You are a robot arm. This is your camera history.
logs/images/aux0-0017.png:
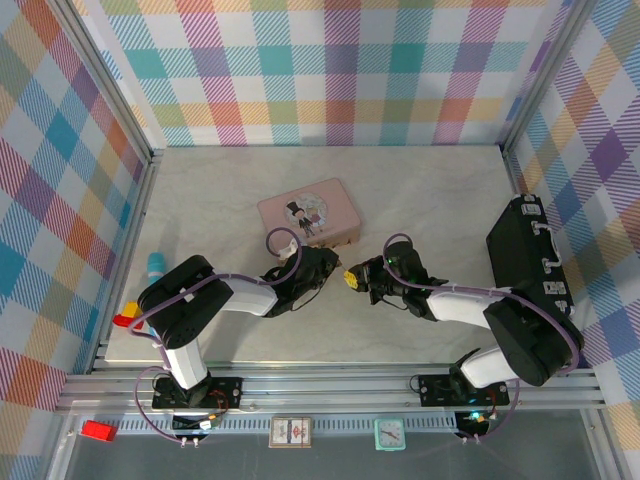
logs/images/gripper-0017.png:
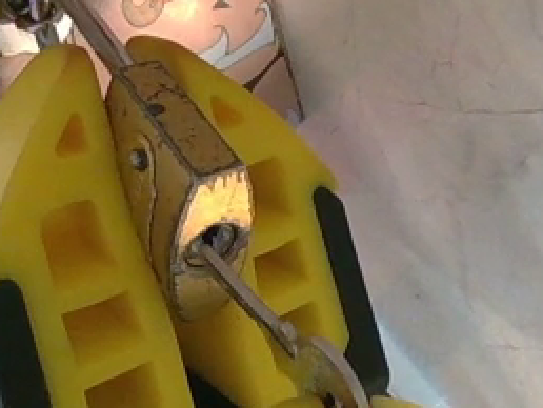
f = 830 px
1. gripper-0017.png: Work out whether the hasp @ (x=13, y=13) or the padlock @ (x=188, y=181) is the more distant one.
hasp
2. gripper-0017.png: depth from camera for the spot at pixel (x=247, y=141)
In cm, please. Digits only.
13.3
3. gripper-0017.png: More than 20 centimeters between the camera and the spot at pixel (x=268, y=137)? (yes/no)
No
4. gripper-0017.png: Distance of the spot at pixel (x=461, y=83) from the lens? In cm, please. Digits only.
16.5
